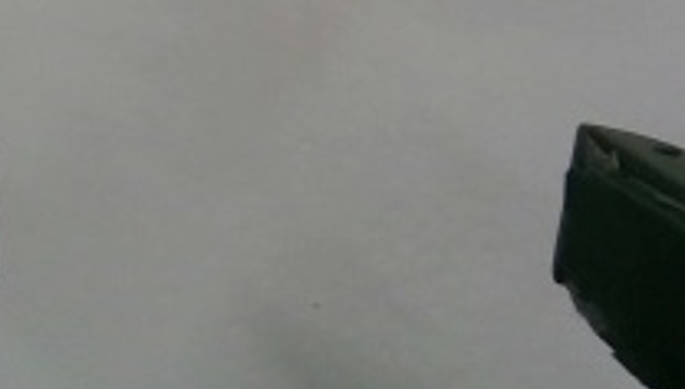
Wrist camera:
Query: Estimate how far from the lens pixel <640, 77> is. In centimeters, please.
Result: Pixel <640, 77> sits about 19.8 centimeters away.
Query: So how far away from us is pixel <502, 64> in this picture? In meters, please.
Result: That's 0.195 meters.
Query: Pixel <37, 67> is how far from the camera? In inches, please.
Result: The camera is 7.0 inches from pixel <37, 67>.
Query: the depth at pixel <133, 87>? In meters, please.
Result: Depth: 0.178 meters.
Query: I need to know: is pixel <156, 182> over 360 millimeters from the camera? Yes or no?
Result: No
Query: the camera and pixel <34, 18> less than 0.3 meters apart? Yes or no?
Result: Yes
